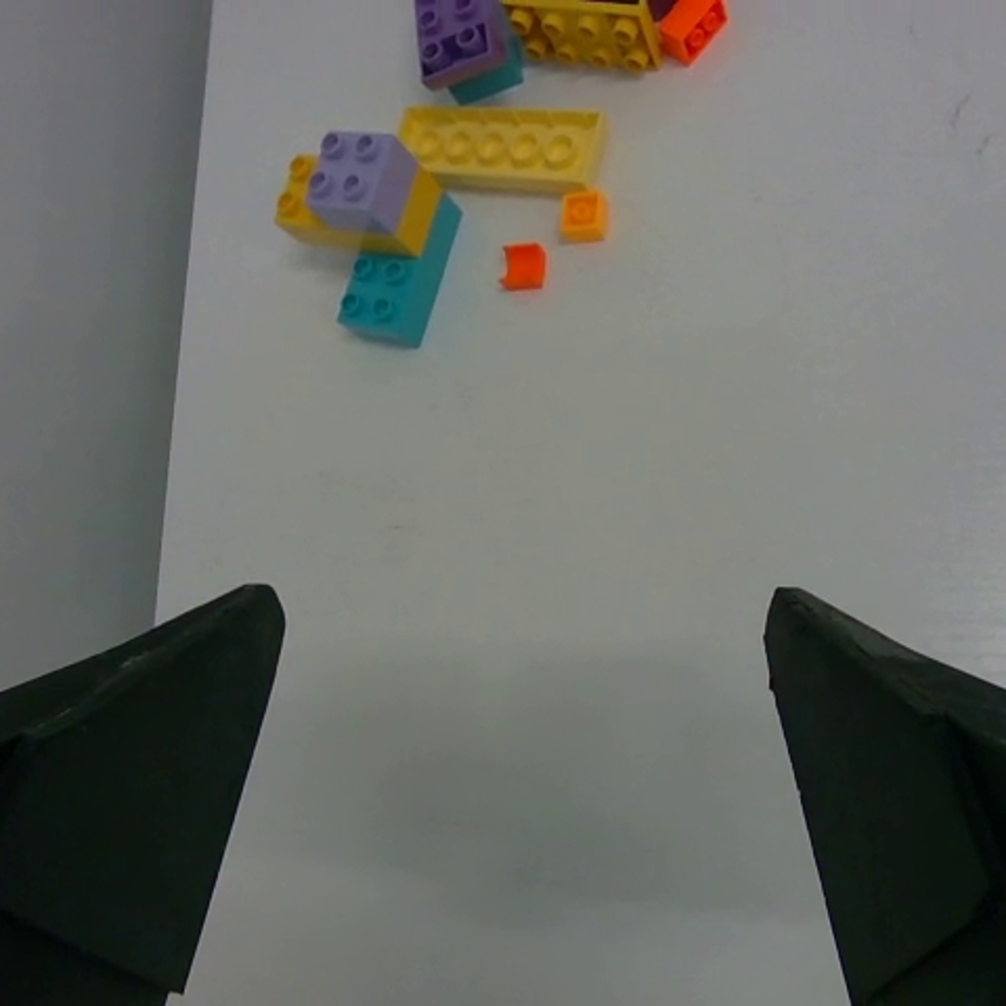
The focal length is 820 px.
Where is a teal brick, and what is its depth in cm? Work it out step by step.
Pixel: (388, 298)
Endpoints: (368, 253), (442, 278)
Size in pixels = √((442 - 368)² + (278 - 253)²) = 78 px
Physical size ≈ 3.2 cm
Distance from the camera = focal length · physical size / size in pixels = 820 · 3.2 / 78 = 33.6 cm
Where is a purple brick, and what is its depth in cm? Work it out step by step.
Pixel: (361, 183)
Endpoints: (346, 228), (377, 135)
Size in pixels = √((377 - 346)² + (228 - 135)²) = 98 px
Physical size ≈ 3.6 cm
Distance from the camera = focal length · physical size / size in pixels = 820 · 3.6 / 98 = 30.1 cm
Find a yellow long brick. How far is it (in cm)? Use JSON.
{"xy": [472, 147], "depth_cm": 34.4}
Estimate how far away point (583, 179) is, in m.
0.32
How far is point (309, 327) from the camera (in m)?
0.37
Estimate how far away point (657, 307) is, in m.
0.31
